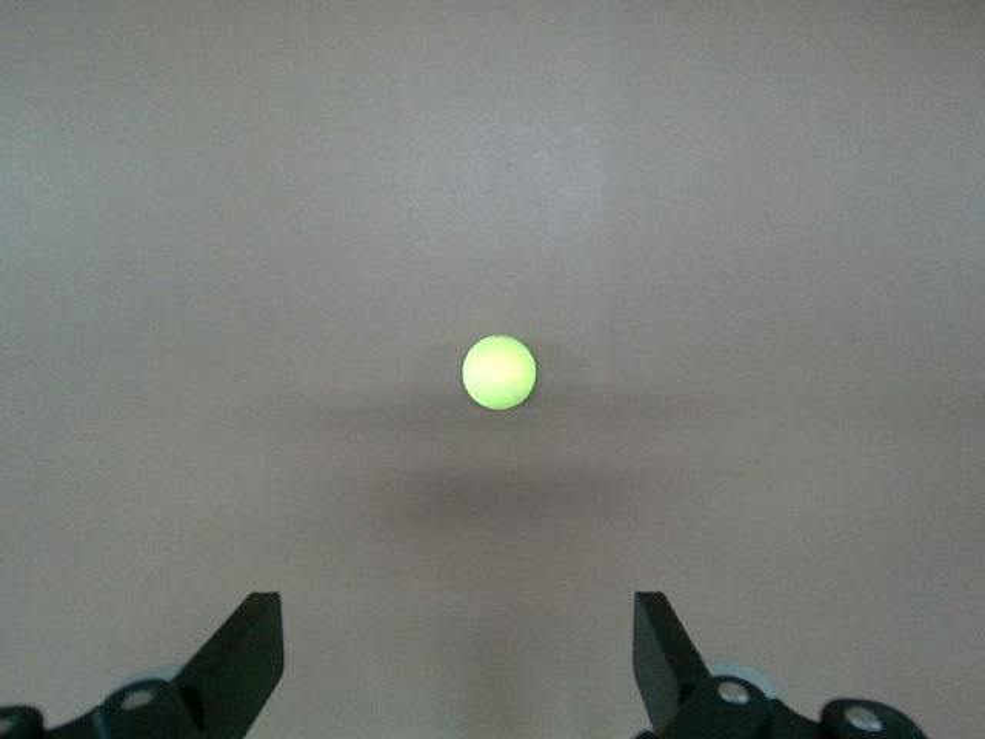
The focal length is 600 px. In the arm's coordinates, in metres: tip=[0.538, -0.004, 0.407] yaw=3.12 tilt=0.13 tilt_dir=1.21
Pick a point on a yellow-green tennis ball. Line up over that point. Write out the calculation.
Yellow-green tennis ball: at (497, 368)
Where the gripper would land: (502, 362)
Error right in the image ≈ -0.005 m
Error up in the image ≈ -0.005 m
Image right, in the arm's axes = (cos(yaw), sin(yaw)) = (cos(3.12), sin(3.12)) = (-1.000, 0.022)
Image up, in the arm's axes = (-sin(yaw), cos(yaw)) = (-0.022, -1.000)
Move = error right × image right + error up × image up = -0.005 × (-1.000, 0.022) + (-0.005) × (-0.022, -1.000) = (0.005, 0.005) m
New position = tip + move = (0.538, -0.004) + (0.005, 0.005) = (0.543, 0.001) m
Length of the move = √(0.005² + 0.005²) = 0.007 m
Lined up to begin with (within 0.02 m)? 0.007 < 0.02, so yes
